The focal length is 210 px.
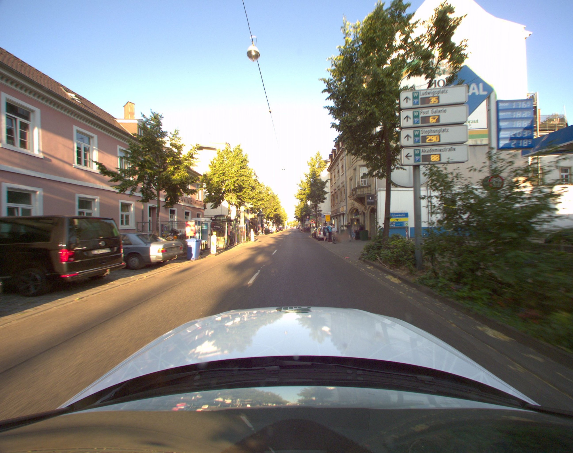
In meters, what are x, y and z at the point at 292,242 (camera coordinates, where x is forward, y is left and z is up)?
(21.88, -0.19, -1.74)

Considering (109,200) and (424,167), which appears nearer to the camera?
(424,167)

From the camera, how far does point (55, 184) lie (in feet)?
36.4

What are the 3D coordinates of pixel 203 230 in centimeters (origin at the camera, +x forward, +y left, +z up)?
(1499, 608, -35)

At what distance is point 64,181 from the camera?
1154 cm

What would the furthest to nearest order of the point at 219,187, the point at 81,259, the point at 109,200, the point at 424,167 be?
the point at 219,187
the point at 109,200
the point at 81,259
the point at 424,167

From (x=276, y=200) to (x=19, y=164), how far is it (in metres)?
40.9

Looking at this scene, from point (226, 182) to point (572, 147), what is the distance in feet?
74.9

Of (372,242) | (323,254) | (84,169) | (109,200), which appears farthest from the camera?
(109,200)

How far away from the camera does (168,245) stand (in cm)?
869

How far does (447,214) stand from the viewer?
466 cm

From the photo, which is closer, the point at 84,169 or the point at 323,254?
the point at 323,254

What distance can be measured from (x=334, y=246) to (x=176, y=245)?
35.0ft

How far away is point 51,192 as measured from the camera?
1094 centimetres

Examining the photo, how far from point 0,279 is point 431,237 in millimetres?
8900

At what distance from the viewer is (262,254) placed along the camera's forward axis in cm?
1217

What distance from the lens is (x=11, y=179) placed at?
943cm

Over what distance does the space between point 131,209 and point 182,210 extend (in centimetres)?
738

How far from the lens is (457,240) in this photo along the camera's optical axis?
4414 millimetres

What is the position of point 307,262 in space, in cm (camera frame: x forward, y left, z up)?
(921, -72, -157)

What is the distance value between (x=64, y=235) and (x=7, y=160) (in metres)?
8.47

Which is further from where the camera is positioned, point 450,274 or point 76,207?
point 76,207

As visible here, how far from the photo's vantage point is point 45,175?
10.6 m
